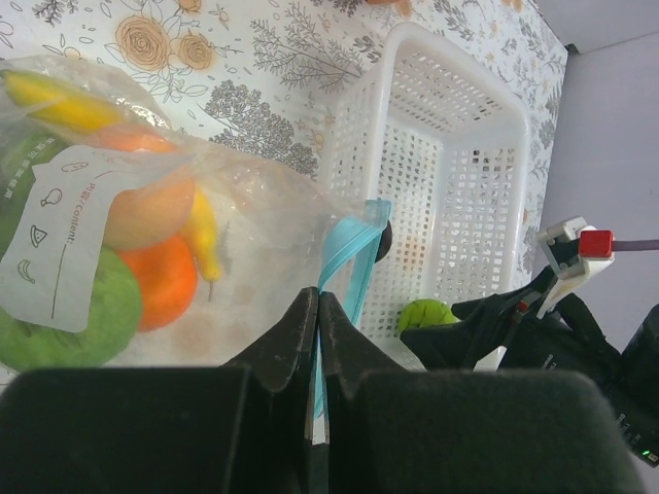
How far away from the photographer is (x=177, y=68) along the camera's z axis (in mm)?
322

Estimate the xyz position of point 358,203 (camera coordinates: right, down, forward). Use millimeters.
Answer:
(31, -39, 335)

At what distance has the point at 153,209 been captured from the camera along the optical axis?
236mm

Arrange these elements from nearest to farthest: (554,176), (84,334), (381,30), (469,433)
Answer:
(469,433) < (84,334) < (381,30) < (554,176)

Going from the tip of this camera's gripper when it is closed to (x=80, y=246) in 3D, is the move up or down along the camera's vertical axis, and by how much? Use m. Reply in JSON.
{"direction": "up", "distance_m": 0.020}

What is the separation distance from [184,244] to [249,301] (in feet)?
0.403

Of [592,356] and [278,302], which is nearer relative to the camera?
[592,356]

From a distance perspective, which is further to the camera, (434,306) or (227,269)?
(434,306)

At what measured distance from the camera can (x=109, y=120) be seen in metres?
0.258

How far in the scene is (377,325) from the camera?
487 millimetres

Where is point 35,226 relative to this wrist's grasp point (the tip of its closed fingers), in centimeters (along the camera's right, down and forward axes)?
(-12.6, -2.9, 2.9)

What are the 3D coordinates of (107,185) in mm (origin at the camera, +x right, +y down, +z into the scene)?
(-103, -32, 194)

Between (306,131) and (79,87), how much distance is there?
0.202 m

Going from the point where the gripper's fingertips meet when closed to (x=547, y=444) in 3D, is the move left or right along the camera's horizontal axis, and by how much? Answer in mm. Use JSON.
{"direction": "right", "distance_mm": 18}

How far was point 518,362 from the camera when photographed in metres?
0.322

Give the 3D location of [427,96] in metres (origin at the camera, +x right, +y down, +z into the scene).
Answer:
(0.117, -0.169, 0.440)

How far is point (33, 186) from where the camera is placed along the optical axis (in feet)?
0.610

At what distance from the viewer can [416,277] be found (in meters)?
0.528

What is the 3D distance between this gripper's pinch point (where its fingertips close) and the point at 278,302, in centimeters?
25.7

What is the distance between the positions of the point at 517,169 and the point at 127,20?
1.404 feet

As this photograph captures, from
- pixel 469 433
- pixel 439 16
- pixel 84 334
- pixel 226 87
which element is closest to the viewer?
pixel 469 433

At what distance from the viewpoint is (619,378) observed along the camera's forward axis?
27.7 centimetres

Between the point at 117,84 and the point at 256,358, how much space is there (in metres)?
0.284

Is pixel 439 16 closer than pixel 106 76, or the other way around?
pixel 106 76

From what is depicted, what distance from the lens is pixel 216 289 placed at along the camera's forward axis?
35.9cm

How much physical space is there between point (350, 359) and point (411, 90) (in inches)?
15.91

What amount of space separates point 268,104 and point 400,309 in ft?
0.958
